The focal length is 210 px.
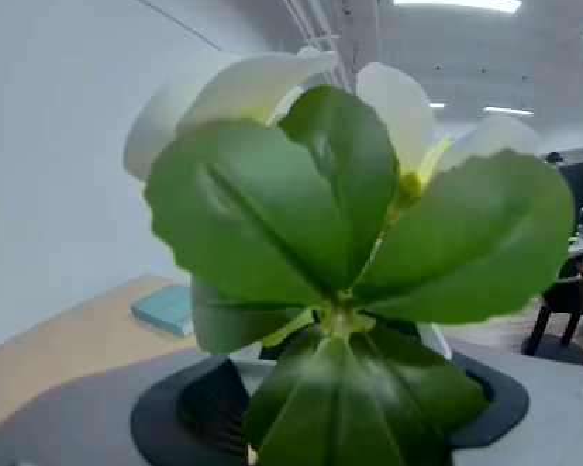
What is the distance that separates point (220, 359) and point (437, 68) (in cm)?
523.0

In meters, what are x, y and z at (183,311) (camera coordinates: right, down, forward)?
(-0.277, 0.195, 0.508)

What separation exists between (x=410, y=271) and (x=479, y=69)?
5589mm

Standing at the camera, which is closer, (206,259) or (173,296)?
(206,259)

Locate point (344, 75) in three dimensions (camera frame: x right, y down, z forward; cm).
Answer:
(65.5, -223.3, 253.6)

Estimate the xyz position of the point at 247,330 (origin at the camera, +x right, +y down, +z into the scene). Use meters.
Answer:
(-0.016, 0.034, 0.071)

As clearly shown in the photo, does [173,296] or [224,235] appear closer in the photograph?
[224,235]

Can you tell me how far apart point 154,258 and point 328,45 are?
2.587 m

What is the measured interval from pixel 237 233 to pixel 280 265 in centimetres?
1.6

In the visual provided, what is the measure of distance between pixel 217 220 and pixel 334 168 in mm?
40

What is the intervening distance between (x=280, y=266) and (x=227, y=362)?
0.047 m

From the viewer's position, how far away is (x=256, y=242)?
0.212 ft

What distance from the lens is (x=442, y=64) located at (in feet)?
9.450

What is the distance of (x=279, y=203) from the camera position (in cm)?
6.2

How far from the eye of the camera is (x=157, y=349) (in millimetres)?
408

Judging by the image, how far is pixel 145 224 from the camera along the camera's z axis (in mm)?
929

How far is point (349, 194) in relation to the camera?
66mm

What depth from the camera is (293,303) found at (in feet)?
0.219

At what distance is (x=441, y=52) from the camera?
2.690 metres

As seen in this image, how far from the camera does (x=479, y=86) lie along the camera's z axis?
278.3cm
